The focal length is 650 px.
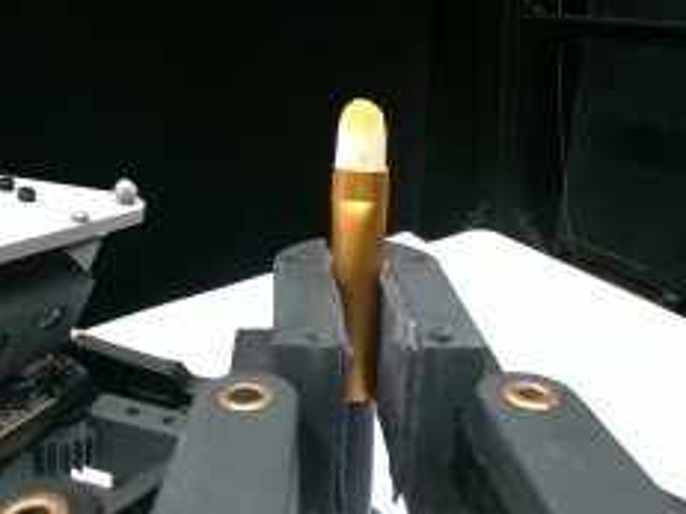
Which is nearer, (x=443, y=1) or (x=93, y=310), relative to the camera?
(x=93, y=310)

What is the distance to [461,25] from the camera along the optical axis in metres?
1.520

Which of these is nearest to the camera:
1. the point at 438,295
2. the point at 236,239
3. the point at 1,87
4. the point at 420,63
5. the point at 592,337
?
the point at 438,295

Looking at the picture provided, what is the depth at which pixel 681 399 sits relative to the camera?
43.3 centimetres

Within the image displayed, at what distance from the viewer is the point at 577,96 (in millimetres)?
1549

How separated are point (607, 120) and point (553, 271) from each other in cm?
104.4

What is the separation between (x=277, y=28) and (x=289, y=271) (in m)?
1.279

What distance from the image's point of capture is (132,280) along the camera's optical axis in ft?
4.194

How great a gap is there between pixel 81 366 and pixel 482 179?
1.506m

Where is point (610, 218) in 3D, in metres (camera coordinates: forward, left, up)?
(1.637, -0.651, 0.095)

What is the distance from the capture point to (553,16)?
131.8 centimetres

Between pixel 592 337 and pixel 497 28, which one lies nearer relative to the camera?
pixel 592 337

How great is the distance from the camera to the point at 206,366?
492 mm

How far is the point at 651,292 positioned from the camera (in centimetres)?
164.3

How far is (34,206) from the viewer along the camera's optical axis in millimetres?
162

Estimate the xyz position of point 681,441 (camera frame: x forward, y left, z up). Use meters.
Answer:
(0.397, -0.199, -0.109)

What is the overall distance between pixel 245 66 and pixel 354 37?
0.896 feet

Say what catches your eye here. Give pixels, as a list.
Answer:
- paintbrush (354, 215)
